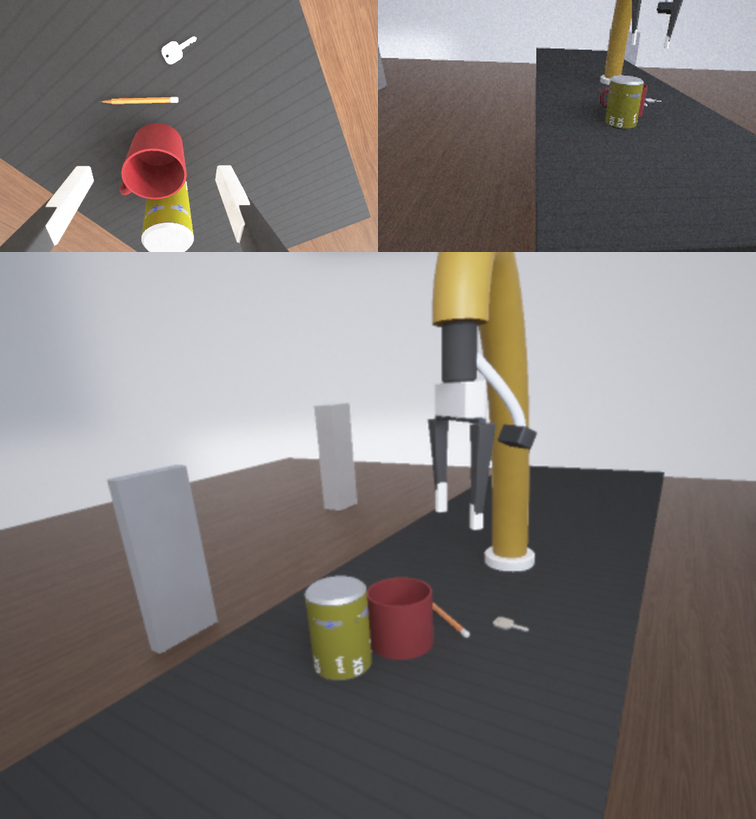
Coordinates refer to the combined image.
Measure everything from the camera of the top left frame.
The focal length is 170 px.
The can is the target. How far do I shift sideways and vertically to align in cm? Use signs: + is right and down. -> (0.7, 13.5)
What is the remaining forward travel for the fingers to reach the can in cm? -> 6.2
